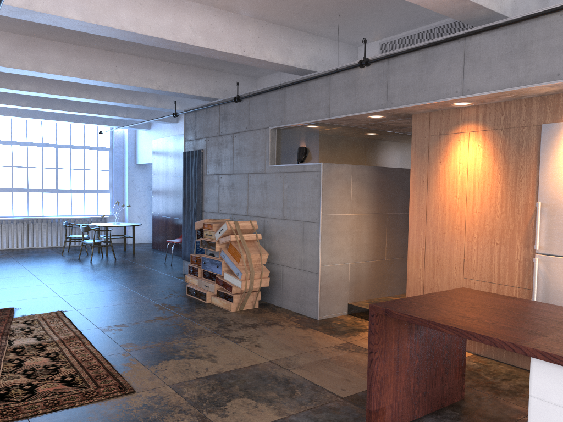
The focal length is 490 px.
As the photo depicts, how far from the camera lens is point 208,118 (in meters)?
9.09

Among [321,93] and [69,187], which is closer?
[321,93]

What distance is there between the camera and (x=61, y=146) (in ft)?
47.1

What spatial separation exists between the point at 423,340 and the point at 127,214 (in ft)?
43.3

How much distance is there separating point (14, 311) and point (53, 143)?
29.4 ft

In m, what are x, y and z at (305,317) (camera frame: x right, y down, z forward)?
(0.05, 1.34, 6.79)

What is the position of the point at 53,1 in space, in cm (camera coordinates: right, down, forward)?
(-248, -219, 486)

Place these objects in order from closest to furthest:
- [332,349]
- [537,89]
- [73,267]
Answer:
[537,89]
[332,349]
[73,267]

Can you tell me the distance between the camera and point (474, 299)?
370cm

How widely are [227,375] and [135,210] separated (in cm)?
1177

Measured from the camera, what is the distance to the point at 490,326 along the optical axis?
2.95 metres

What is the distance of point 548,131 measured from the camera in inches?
181

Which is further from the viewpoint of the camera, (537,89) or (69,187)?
(69,187)

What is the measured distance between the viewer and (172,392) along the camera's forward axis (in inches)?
166

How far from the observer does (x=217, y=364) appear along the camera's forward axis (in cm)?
489

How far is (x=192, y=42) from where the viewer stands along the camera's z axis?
5.79m

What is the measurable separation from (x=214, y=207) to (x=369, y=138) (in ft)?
10.6

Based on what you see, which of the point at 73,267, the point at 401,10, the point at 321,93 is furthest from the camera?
the point at 73,267

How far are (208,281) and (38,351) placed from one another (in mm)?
2832

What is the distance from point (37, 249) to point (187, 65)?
7.95 metres

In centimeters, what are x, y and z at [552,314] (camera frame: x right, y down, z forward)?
(168, 62, 327)

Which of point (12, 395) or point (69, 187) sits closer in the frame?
point (12, 395)

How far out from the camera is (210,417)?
12.3 feet
